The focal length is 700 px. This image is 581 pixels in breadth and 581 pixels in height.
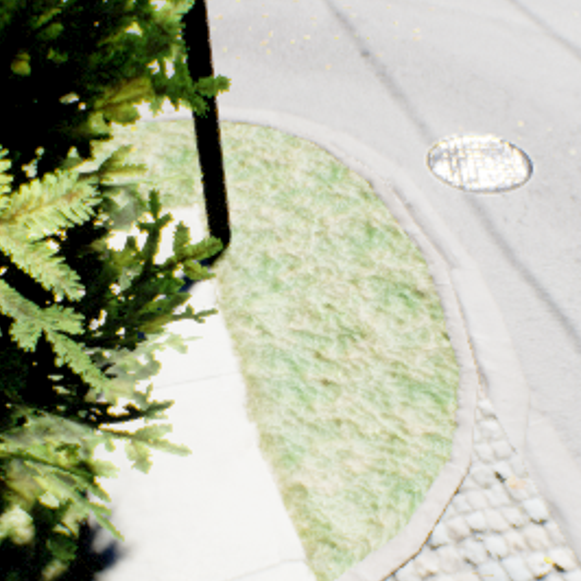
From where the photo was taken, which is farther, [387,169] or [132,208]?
[387,169]

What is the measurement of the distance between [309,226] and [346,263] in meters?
0.66

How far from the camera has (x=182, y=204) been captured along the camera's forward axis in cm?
724

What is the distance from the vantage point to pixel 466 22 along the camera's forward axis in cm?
1052

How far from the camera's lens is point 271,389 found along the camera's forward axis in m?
5.40

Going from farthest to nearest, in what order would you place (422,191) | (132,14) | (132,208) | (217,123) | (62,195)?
(422,191) > (217,123) > (132,208) > (132,14) > (62,195)

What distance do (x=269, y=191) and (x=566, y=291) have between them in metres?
3.08

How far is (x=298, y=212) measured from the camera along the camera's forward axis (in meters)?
7.07

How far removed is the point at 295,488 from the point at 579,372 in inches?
98.7

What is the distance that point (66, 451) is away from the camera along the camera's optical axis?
8.82 feet

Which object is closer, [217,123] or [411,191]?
[217,123]

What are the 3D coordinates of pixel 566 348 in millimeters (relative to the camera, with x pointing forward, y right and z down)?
(5748, 2269, 489)

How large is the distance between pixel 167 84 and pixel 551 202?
5627 millimetres

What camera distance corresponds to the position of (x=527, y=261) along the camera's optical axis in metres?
6.61

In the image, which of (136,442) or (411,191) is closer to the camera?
(136,442)

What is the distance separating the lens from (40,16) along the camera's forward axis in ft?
7.72

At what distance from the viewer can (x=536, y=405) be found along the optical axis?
5.32 meters

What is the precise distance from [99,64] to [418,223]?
5.02 meters

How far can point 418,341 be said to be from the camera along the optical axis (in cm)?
573

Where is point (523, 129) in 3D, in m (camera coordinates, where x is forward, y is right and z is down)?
(8.27, 2.70, -1.85)

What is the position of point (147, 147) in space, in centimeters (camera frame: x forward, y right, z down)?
(806, -164, -161)

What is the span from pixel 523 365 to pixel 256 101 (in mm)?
5029

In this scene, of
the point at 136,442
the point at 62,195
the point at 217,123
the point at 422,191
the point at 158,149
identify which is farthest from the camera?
the point at 158,149
